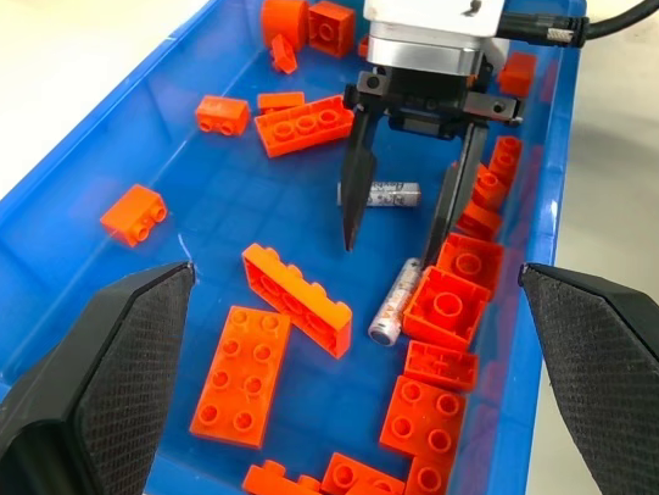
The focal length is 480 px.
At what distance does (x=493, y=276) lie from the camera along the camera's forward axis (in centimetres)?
22.0

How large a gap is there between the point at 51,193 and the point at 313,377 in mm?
148

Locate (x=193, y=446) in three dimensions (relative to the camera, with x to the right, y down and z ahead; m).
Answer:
(-0.057, 0.083, 0.198)

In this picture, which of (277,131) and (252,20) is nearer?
(277,131)

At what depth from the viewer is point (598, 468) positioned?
7.6cm

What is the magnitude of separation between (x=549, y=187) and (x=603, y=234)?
88mm

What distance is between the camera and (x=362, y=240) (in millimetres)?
260

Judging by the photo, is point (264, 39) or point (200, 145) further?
point (264, 39)

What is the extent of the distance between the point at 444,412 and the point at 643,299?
123 millimetres

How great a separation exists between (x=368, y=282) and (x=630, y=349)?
17.8 centimetres

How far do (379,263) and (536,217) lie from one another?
0.273 ft

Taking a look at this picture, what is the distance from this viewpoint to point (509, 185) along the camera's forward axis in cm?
25.6

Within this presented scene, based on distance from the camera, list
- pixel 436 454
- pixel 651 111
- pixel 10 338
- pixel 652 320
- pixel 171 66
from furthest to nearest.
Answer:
pixel 651 111 → pixel 171 66 → pixel 10 338 → pixel 436 454 → pixel 652 320

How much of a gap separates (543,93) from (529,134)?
2.6cm

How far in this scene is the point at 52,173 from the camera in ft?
0.702

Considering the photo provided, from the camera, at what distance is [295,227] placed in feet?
0.874

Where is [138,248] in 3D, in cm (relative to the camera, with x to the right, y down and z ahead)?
(-10.5, 0.0, 25.9)

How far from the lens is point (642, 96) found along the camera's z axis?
1.118 feet

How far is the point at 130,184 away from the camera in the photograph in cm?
26.7

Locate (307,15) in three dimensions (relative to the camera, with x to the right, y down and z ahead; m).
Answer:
(-0.016, -0.176, 0.357)

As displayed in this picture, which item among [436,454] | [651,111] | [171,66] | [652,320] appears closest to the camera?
[652,320]

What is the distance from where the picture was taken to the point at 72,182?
227 millimetres

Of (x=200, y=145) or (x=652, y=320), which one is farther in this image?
(x=200, y=145)
